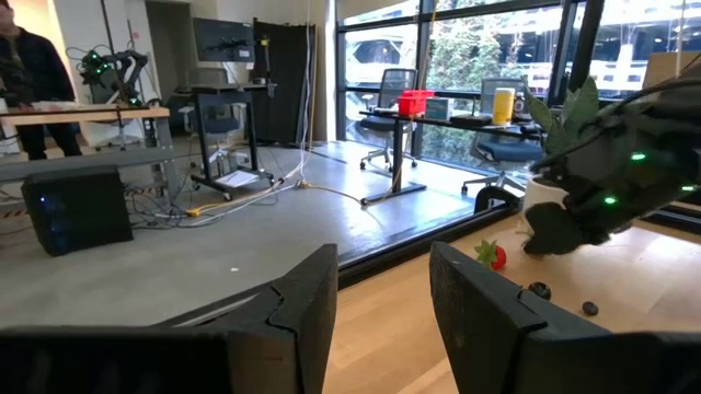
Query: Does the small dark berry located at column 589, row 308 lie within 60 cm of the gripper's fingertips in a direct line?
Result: yep
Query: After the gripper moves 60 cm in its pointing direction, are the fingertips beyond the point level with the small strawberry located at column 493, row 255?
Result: yep
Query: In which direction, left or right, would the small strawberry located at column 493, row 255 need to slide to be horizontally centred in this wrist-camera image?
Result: left
